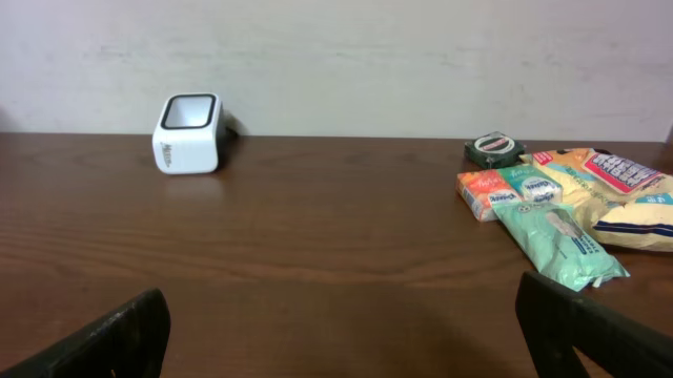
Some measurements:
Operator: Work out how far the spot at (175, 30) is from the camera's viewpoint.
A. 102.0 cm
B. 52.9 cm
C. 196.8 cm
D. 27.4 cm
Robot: B. 52.9 cm
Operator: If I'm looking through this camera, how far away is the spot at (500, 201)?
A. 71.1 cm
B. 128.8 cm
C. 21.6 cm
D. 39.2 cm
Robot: D. 39.2 cm
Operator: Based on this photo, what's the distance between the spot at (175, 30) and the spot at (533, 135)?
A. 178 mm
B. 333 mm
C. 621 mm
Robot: C. 621 mm
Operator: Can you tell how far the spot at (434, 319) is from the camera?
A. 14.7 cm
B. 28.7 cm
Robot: B. 28.7 cm
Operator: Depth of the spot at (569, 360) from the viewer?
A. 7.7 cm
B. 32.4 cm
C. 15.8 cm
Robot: A. 7.7 cm
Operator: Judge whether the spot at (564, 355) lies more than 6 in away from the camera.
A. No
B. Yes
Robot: A. No
